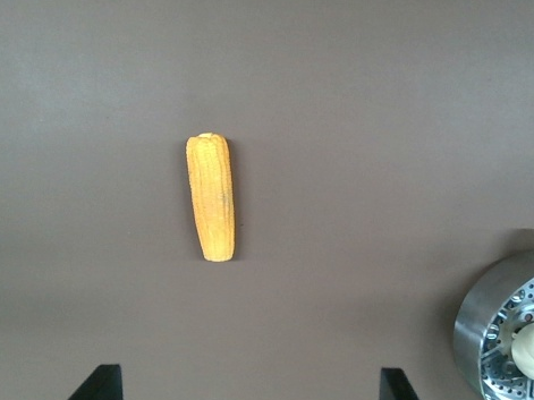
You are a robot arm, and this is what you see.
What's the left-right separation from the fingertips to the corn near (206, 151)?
left by 2.9 in
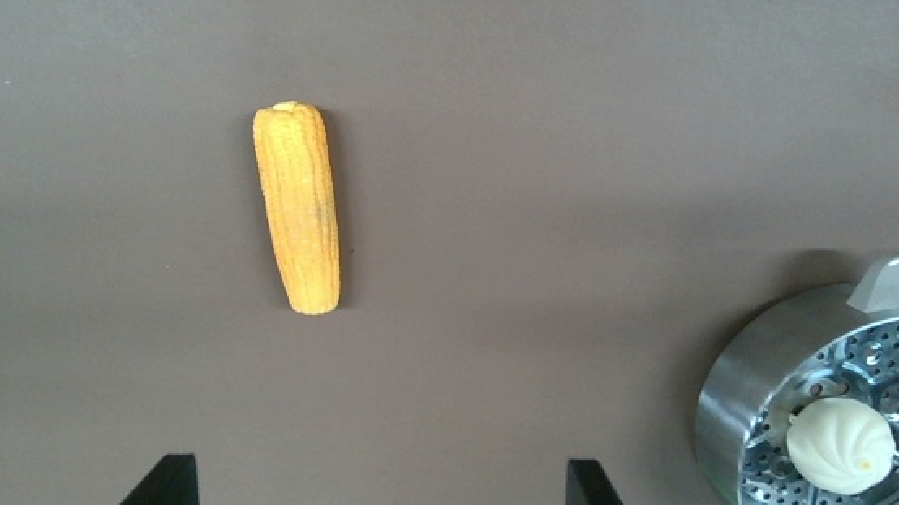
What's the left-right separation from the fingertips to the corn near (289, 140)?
left by 3.2 in
